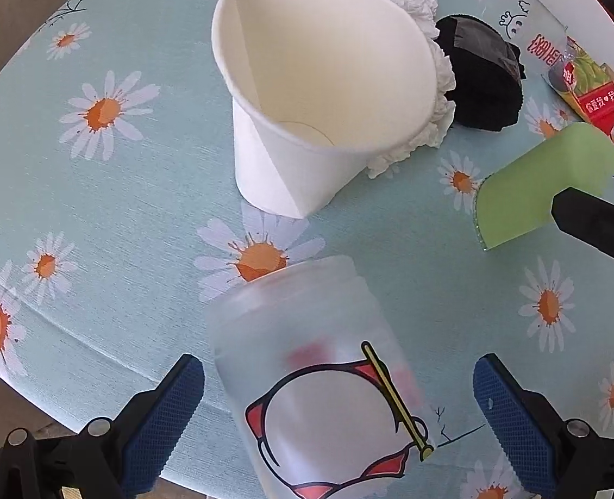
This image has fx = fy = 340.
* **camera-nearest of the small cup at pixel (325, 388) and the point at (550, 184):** small cup at pixel (325, 388)
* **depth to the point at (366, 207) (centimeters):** 16.8
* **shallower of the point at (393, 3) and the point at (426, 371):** point at (393, 3)
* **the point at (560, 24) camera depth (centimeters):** 17.4
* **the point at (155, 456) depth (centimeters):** 7.1
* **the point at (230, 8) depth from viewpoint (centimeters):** 8.5
